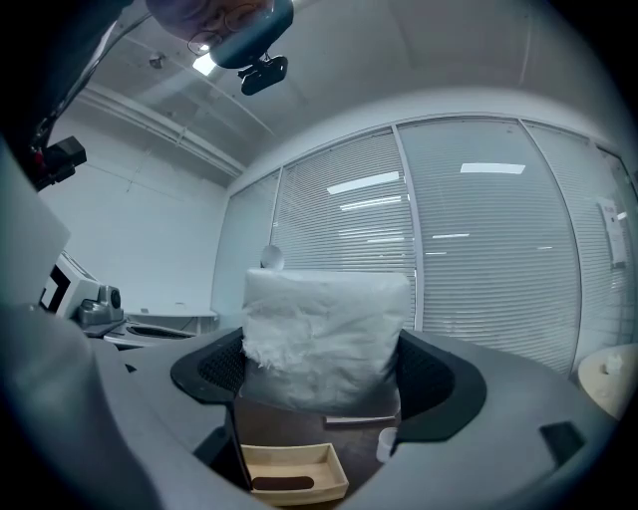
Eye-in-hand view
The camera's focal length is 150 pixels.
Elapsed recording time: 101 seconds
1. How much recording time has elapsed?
The elapsed recording time is 101 seconds.
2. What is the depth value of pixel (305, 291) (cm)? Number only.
7.0
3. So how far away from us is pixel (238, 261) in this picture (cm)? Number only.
138.8
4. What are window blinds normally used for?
Blocking light and giving privacy.
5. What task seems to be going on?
A gripper seems to be holding or moving a soft white package above a table.
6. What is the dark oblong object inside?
The dark oblong object is in the light wooden tray.
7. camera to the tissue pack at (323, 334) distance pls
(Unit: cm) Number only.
6.4
